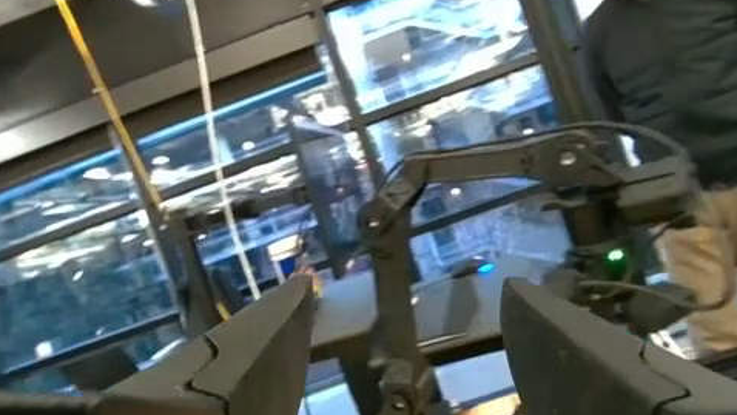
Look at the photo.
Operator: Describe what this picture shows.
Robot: Two dark gripper fingers frame a jointed black robotic arm in front of large windows, with a person in a dark top and tan trousers partly visible on the right.
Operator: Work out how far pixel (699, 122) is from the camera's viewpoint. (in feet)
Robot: 4.5 ft.
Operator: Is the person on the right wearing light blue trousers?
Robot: No, they're tan.
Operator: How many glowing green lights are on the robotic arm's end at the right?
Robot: There is one glowing green light.
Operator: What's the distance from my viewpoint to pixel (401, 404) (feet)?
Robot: 2.3 ft.
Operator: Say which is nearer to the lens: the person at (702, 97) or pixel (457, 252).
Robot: The person at (702, 97).
